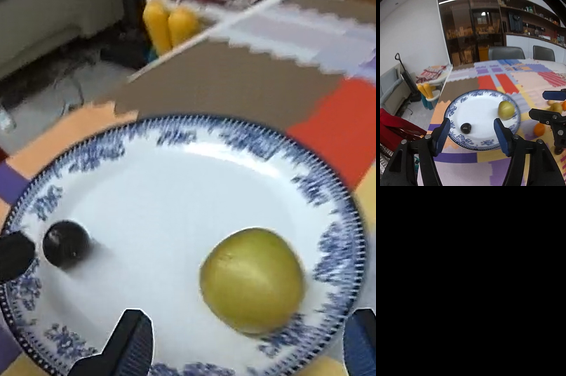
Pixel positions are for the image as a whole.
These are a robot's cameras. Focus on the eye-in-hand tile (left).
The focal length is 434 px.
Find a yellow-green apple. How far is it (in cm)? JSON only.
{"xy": [252, 281], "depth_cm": 18.3}
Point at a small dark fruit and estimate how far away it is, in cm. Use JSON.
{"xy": [66, 242], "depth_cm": 22.3}
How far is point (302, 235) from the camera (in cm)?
25.3
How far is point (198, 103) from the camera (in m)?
0.36
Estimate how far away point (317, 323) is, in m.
0.20
